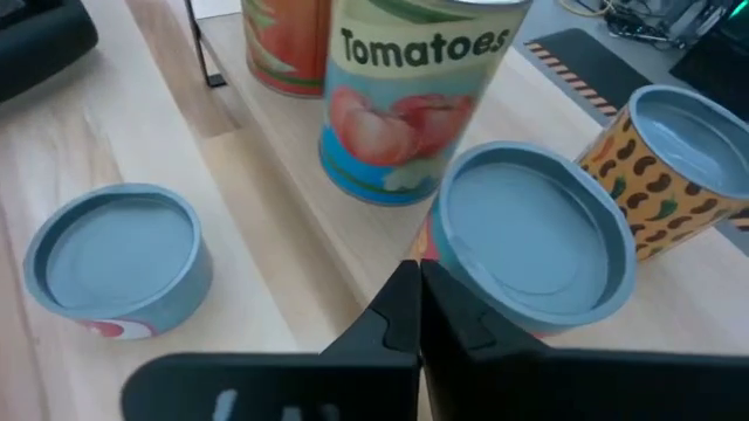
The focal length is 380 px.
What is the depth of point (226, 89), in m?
0.283
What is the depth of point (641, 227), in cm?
16.6
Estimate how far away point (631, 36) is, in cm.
189.9
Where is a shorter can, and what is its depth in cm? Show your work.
Location: (533, 239)
Opposite edges: (448, 168), (622, 304)
Span in the image = √((622 − 448)² + (304 − 168)²) = 221 px
Physical span ≈ 6.5 cm
Depth = focal length × physical span ÷ span in the image = 380 × 6.5 ÷ 221 = 11.2 cm
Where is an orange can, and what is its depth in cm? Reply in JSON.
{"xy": [679, 158], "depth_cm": 15.6}
